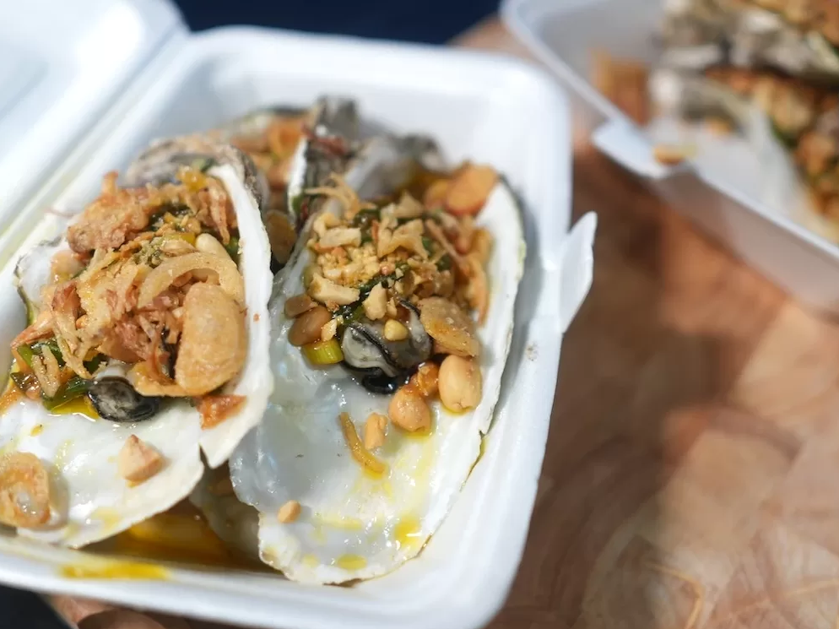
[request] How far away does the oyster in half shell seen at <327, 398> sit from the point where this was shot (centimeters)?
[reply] 21 cm
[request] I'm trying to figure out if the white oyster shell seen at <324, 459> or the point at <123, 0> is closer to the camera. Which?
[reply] the white oyster shell seen at <324, 459>
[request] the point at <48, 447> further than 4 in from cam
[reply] yes
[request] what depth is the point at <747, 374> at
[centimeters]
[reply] 29 cm
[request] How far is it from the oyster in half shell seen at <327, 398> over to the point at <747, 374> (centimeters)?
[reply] 14 cm
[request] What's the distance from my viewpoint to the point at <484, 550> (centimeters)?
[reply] 18 cm
